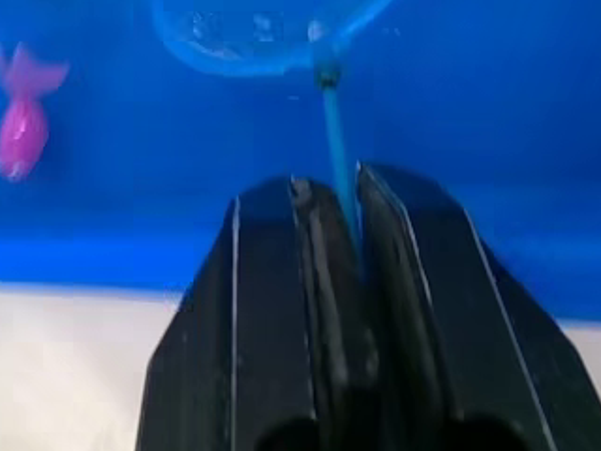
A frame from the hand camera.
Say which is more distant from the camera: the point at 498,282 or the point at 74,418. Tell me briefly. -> The point at 74,418, by depth.
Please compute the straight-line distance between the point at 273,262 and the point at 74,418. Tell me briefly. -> Straight line: 17 cm.
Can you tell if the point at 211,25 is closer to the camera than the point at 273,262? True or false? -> False
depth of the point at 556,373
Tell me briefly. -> 6 cm or so.
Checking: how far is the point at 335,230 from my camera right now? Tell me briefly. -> 8 cm, roughly.
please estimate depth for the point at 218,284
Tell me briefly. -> 7 cm or so.
